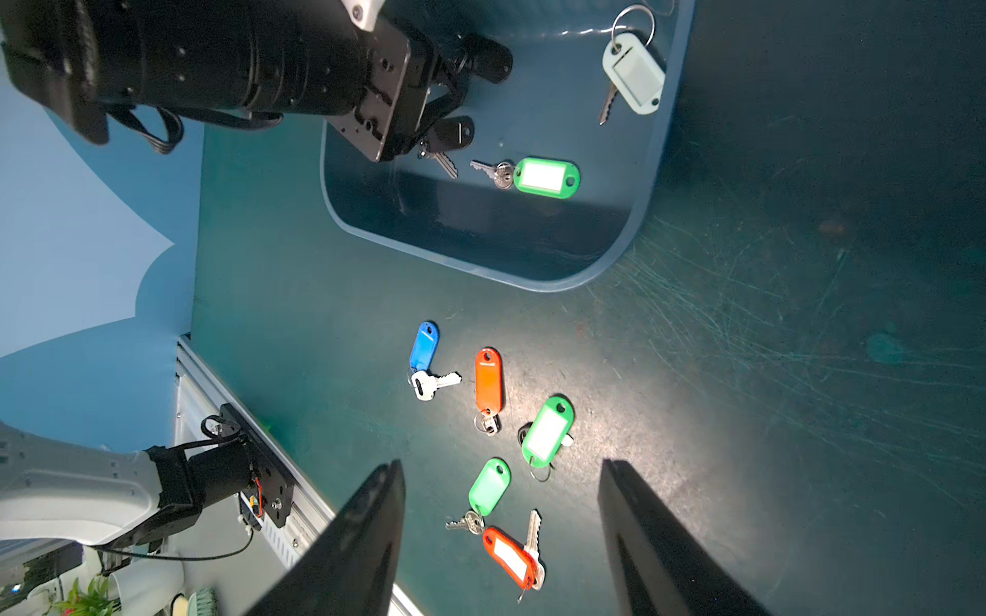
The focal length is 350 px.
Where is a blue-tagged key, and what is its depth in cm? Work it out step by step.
Location: (426, 343)
Edges: (416, 371), (432, 322)
Apparent size = sqrt((432 - 416)^2 + (371 - 322)^2) = 52 px
Actual size ≈ 4.5 cm
Distance from the camera = focal length * actual size / apparent size = 350 * 4.5 / 52 = 30.3 cm
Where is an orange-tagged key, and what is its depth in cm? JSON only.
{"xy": [488, 358], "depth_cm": 27.1}
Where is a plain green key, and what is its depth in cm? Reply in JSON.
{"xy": [491, 484], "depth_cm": 27.2}
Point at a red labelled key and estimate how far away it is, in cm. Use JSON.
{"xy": [501, 546], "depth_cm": 26.8}
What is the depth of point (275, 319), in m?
0.444
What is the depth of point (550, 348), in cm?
24.4
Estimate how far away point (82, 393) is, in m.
0.546
